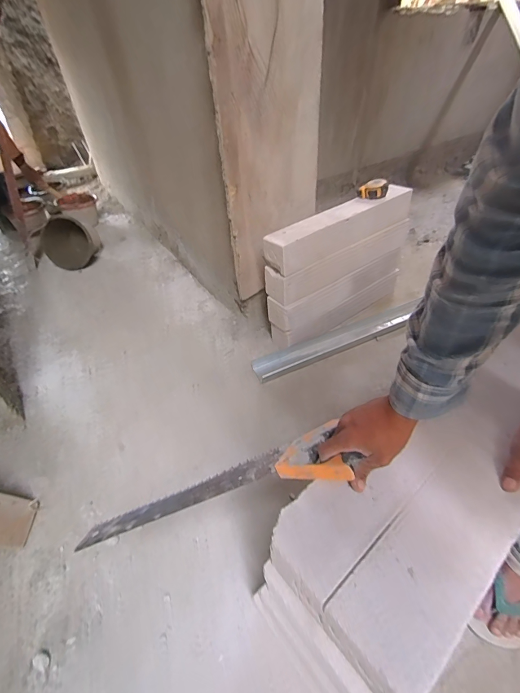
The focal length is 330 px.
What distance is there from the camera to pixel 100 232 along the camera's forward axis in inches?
82.32

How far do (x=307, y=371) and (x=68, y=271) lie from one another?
4.498ft

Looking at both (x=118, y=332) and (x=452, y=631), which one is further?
(x=118, y=332)

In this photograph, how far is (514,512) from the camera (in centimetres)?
39.6

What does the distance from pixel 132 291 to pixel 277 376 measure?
901 mm

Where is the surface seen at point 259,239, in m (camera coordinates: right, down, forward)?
(-0.002, -0.353, 1.091)

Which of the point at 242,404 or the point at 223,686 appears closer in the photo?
the point at 223,686

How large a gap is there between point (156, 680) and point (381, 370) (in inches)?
36.84

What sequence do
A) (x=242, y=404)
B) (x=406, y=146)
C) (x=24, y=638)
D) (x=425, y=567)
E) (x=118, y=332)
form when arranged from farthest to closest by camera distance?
(x=406, y=146) → (x=118, y=332) → (x=242, y=404) → (x=24, y=638) → (x=425, y=567)

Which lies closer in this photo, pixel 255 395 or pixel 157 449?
pixel 157 449

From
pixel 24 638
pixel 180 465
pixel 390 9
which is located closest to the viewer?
pixel 24 638

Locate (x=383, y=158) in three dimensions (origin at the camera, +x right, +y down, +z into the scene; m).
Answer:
(0.821, -1.250, 2.207)

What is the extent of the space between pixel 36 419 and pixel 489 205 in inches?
47.68

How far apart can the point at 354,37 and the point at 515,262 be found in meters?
2.268

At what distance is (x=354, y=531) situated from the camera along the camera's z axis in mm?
389

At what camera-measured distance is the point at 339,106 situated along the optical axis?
1923mm

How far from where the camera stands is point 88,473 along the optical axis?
88.9 centimetres

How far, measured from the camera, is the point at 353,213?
1.053 meters

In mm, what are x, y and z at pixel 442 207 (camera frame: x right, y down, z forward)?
(1099, -837, 2003)

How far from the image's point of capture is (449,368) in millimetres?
338

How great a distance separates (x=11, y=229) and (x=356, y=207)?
2.124 meters

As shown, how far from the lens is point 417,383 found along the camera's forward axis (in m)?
0.363

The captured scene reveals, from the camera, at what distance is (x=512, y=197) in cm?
22.1
